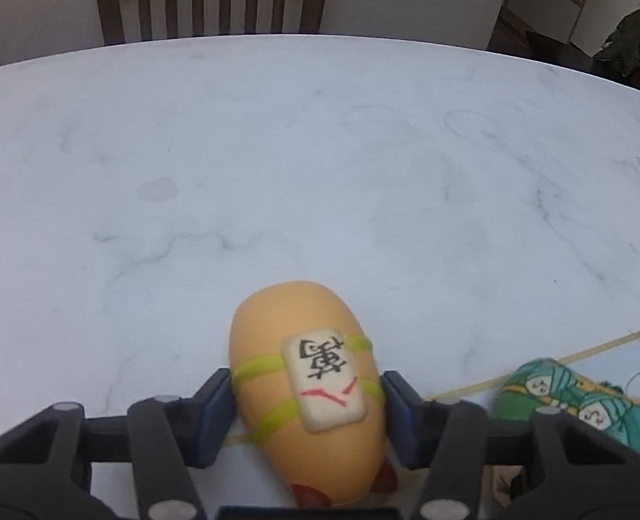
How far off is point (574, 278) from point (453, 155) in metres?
0.105

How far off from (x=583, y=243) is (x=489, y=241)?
6.9 cm

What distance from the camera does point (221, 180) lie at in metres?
0.234

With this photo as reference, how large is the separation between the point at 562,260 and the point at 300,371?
0.584ft

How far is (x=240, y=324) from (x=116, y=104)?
19.8 cm

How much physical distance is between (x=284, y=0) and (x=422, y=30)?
0.413 meters

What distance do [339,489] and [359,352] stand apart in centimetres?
4.2

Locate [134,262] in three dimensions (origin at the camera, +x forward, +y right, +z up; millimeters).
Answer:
(196, -83, -1)

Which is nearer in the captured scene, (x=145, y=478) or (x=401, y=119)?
(x=145, y=478)

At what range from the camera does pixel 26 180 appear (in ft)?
0.716

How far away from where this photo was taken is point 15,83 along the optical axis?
0.274 m

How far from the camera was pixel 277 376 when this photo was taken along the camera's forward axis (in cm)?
13.1

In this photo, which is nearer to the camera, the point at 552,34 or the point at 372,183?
the point at 372,183

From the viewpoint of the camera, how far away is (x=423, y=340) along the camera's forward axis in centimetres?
19.2

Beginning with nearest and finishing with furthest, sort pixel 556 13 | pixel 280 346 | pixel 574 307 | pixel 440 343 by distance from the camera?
pixel 280 346 → pixel 440 343 → pixel 574 307 → pixel 556 13

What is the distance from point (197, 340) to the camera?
0.178 m

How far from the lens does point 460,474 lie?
0.228 ft

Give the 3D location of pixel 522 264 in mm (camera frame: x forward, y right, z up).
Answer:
(227, 106, -2)

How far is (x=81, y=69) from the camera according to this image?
28.8 centimetres

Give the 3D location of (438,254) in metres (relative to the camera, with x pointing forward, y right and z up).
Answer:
(0.222, 0.058, 0.003)

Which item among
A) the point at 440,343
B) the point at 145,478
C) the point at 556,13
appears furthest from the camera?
the point at 556,13

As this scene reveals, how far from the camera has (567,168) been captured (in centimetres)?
28.9

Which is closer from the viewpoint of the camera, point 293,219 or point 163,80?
point 293,219
